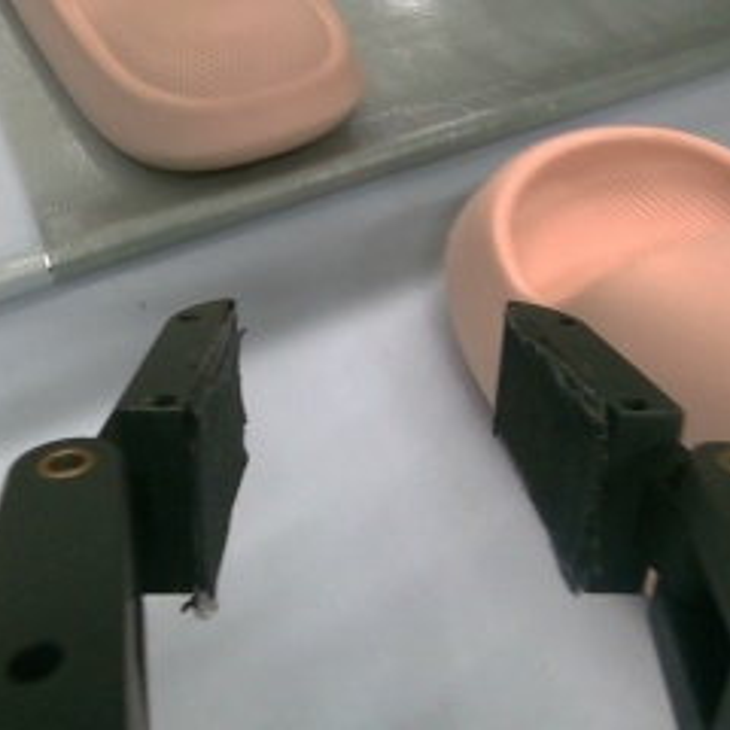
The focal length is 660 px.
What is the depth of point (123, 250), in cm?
18.8
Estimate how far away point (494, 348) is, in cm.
15.5
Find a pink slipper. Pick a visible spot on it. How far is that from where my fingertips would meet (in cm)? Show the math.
Where the fingertips would meet: pixel (387, 377), depth ≈ 11.2 cm
Pink slipper: pixel (208, 83), depth ≈ 18.6 cm
Forward = object depth - fingertip depth = 18.6 - 11.2 = 7.4 cm
Right of the fingertips ≈ -4.4 cm
Down from the fingertips ≈ -8.2 cm
Total distance = sqrt(forward^2 + right^2 + down^2) = sqrt(7.4^2 + (-4.4)^2 + (-8.2)^2) = 11.9 cm
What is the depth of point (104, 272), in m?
0.19
